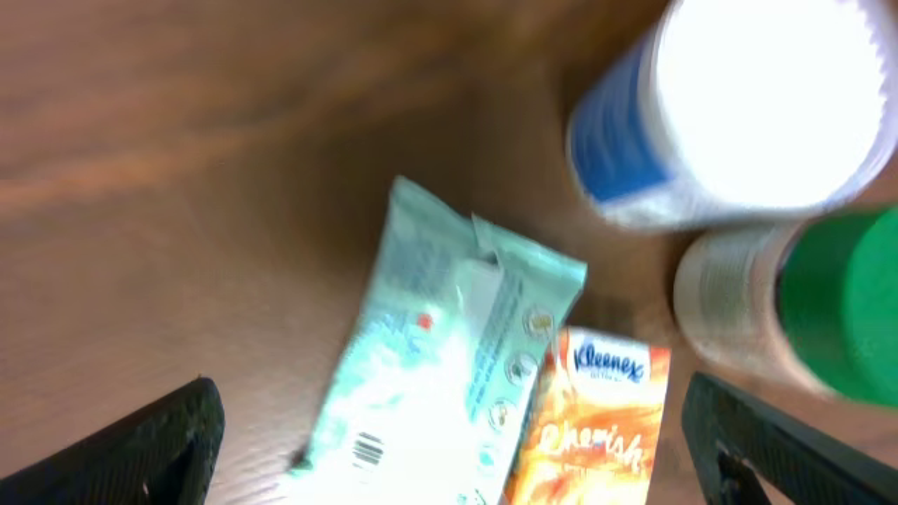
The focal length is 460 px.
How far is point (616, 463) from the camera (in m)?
0.177
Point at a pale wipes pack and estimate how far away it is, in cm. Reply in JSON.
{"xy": [423, 366], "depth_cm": 17.5}
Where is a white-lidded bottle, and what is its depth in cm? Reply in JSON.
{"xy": [744, 104], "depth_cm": 13.4}
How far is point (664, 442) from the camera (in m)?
0.207
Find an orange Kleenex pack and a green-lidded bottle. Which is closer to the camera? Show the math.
Orange Kleenex pack: pixel (590, 422), depth ≈ 17.7 cm
Green-lidded bottle: pixel (842, 300), depth ≈ 13.3 cm
Compare the depths: 13.3 < 17.7
Closer: green-lidded bottle
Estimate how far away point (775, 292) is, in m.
0.153
